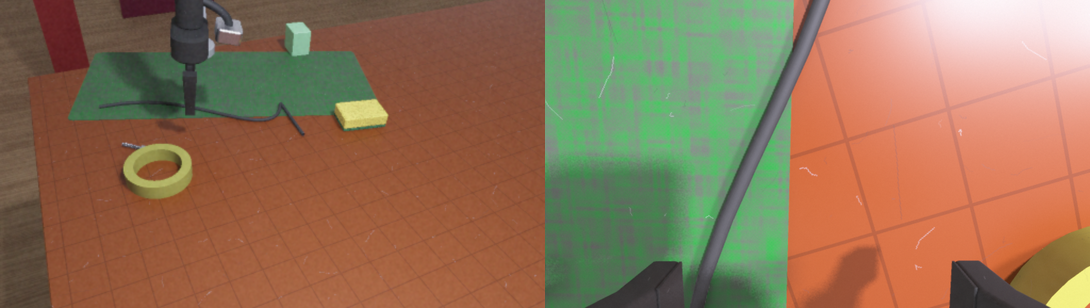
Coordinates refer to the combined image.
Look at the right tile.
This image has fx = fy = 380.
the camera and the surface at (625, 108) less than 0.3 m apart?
yes

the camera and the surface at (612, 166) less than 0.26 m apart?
yes

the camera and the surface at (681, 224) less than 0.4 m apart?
yes

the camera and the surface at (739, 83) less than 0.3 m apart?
yes

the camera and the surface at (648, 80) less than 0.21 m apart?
yes

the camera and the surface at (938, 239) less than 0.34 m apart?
yes

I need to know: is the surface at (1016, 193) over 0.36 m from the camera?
no

